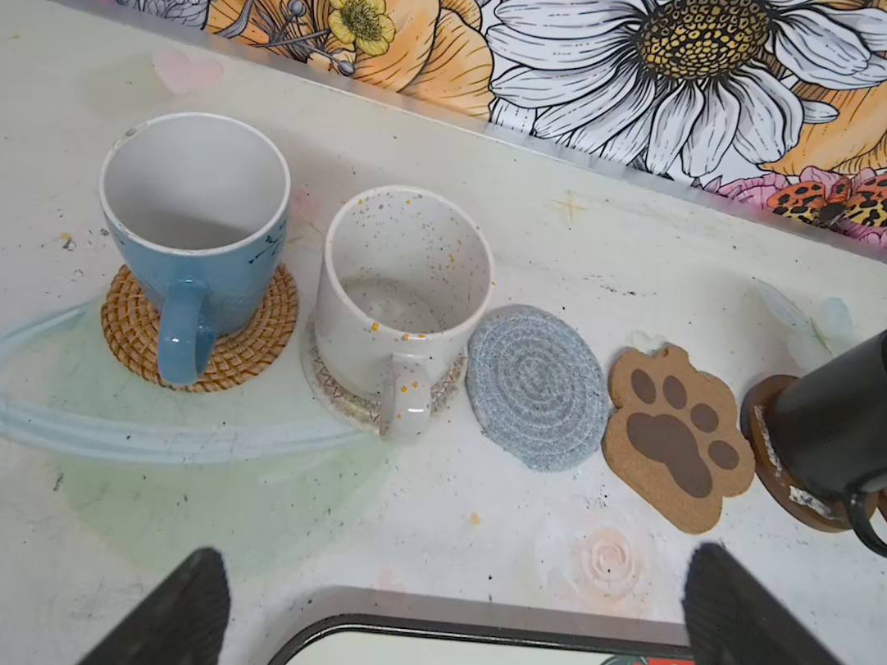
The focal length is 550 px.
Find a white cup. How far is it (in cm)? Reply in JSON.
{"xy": [407, 255], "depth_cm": 35.1}
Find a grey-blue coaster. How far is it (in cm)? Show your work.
Pixel: (538, 381)
Opposite edges: (507, 307), (567, 468)
Size in pixels = √((567 - 507)² + (468 - 307)²) = 172 px
Physical size ≈ 11.2 cm
Depth = focal length × physical size / size in pixels = 550 × 11.2 / 172 = 35.8 cm
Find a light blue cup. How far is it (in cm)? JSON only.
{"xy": [193, 179], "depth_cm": 30.1}
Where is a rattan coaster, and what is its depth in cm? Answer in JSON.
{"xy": [243, 354], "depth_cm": 33.0}
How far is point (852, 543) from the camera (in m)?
0.396
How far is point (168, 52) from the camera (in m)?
0.448
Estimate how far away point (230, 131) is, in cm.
28.5
